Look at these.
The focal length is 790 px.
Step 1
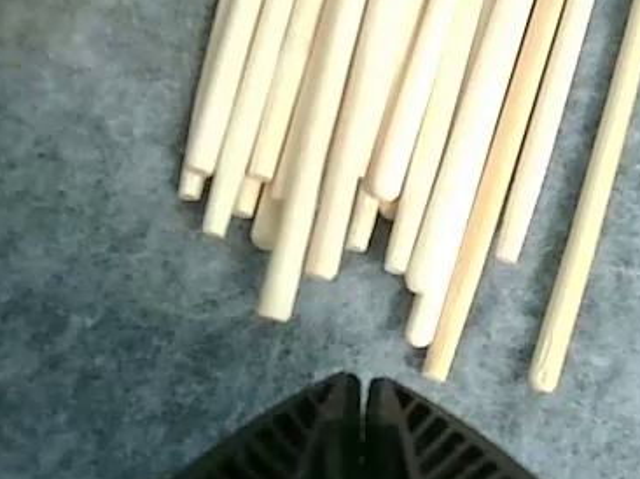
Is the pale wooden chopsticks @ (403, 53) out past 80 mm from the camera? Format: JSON {"value": true}
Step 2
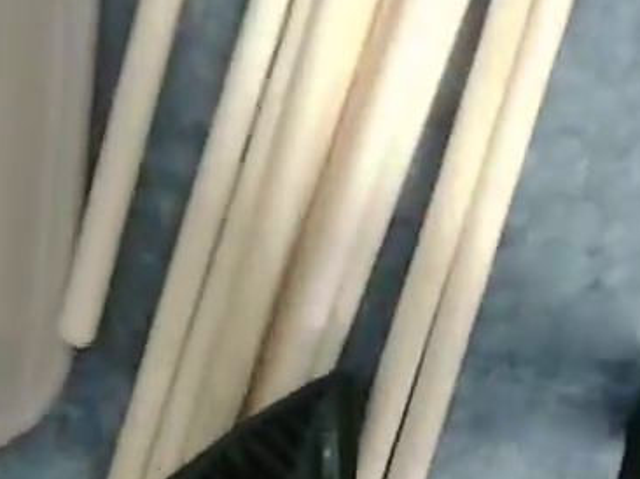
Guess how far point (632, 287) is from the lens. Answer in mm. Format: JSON {"value_mm": 115}
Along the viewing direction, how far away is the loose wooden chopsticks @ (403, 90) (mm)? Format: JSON {"value_mm": 117}
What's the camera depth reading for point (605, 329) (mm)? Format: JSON {"value_mm": 115}
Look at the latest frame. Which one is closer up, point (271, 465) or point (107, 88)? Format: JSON {"value": "point (271, 465)"}
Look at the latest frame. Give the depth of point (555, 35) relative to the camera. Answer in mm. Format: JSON {"value_mm": 112}
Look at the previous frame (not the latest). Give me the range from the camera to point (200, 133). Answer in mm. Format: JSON {"value_mm": 146}
